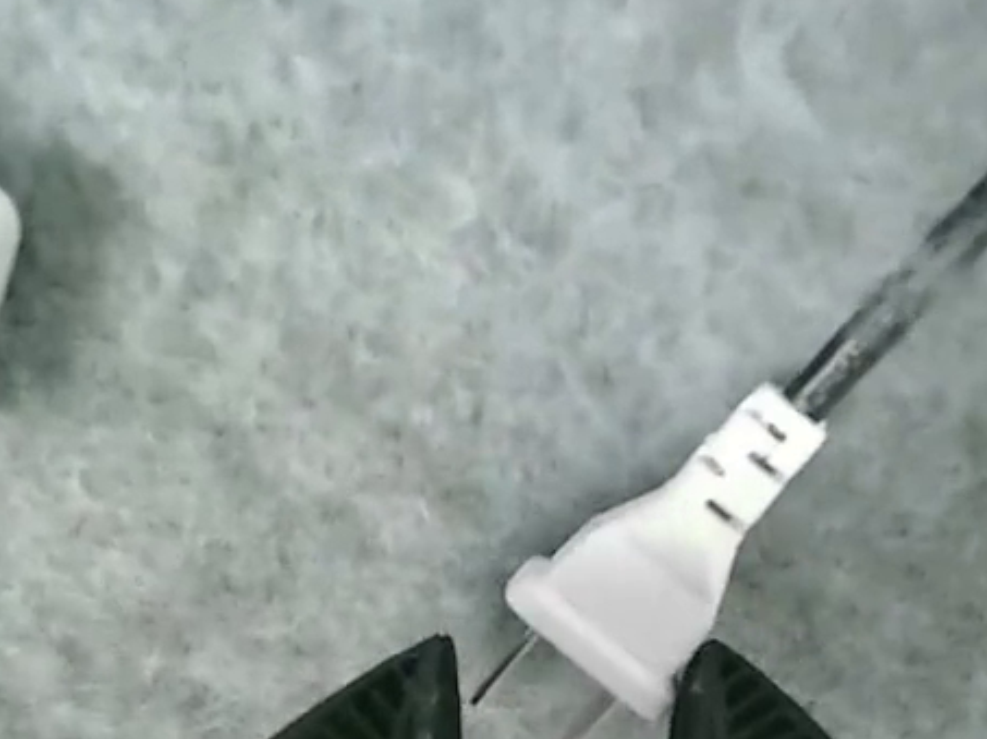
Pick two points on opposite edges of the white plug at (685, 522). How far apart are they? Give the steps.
Actual size: about 3.9 cm
Edges: (574, 661), (785, 400)
Apparent size = sqrt((785 - 574)^2 + (661 - 400)^2) = 336 px
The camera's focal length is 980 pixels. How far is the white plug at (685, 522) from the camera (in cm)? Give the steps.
Distance = focal length * actual size / apparent size = 980 * 3.9 / 336 = 11.4 cm
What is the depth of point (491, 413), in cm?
11.8
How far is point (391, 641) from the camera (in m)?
0.131
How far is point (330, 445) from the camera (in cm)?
12.0
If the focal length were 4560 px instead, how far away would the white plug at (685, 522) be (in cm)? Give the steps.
Distance = focal length * actual size / apparent size = 4560 * 3.9 / 336 = 52.9 cm
